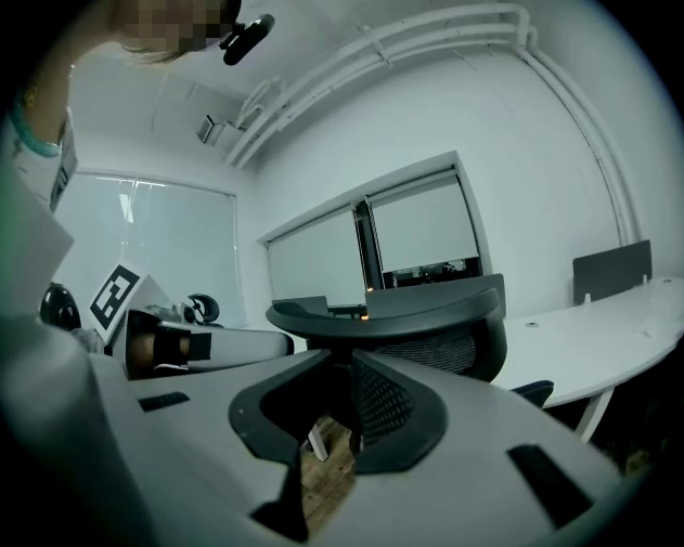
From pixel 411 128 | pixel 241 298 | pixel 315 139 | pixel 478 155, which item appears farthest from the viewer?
pixel 241 298

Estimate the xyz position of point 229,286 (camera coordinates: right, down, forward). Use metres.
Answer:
(-1.214, 0.144, 1.563)

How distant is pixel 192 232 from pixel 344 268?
1578 mm

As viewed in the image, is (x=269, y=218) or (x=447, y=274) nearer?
(x=447, y=274)

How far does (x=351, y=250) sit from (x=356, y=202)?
0.417 meters

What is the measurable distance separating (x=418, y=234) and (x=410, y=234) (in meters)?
0.061

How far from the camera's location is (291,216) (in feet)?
4.917

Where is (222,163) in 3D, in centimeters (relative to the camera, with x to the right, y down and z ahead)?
(-148.9, -137.1, 153.4)

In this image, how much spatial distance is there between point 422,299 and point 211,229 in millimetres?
2043

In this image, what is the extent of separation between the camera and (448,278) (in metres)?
0.976

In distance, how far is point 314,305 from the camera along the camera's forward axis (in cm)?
128.3

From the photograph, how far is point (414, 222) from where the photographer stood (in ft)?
3.494

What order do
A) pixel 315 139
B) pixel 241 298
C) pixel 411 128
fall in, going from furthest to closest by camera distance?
pixel 241 298, pixel 315 139, pixel 411 128

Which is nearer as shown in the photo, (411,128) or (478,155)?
(478,155)

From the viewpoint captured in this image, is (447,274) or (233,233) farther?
(233,233)

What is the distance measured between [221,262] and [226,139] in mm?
1517

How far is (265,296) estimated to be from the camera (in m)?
1.862

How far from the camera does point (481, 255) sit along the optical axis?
81.4cm

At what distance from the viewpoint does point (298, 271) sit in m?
1.664

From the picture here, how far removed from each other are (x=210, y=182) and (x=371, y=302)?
2137 millimetres

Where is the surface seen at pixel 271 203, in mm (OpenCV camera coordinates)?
(-803, -801, 1693)

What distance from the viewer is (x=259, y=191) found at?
6.093 feet

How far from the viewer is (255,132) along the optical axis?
1.319 meters
